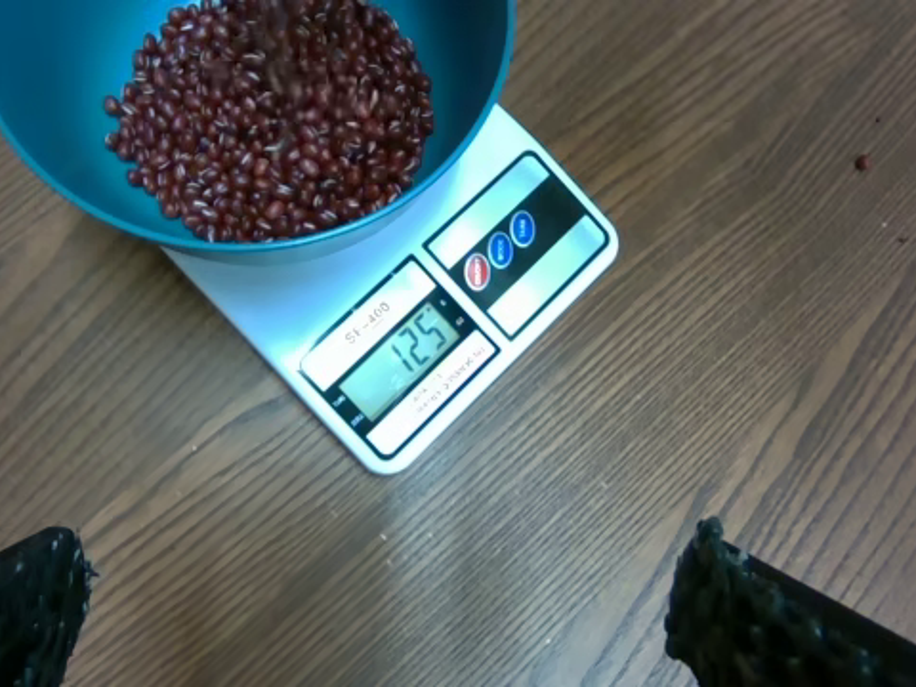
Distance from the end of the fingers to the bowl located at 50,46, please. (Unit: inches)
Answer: about 8.5 inches
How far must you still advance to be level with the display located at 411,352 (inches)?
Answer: about 6.3 inches
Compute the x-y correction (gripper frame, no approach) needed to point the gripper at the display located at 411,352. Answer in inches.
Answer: right 0.4 inches and down 1.7 inches
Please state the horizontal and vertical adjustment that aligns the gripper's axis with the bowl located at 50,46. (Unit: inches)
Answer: left 4.7 inches and up 2.8 inches
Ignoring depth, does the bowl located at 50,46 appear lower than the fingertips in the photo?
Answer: no
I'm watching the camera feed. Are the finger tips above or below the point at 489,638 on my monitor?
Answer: above
